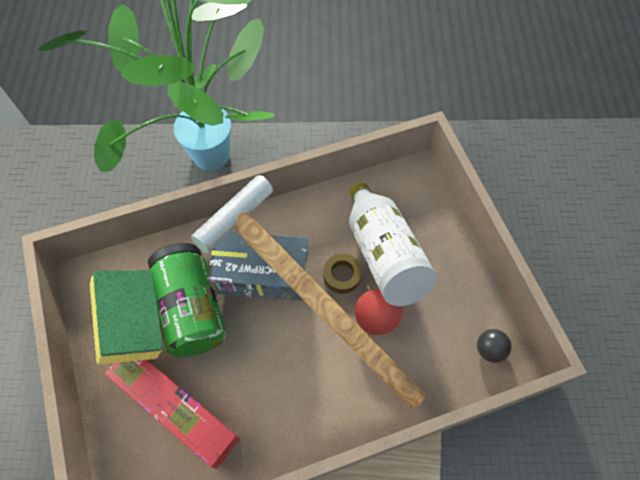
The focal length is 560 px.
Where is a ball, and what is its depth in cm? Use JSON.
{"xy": [494, 345], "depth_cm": 69.9}
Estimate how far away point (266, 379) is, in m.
0.72
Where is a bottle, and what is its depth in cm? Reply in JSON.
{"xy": [390, 248], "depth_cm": 68.6}
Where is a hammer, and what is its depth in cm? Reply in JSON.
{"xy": [301, 283], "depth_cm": 65.9}
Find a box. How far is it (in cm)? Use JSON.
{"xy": [175, 410], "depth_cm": 67.0}
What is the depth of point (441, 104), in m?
1.80
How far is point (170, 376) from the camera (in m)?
0.73
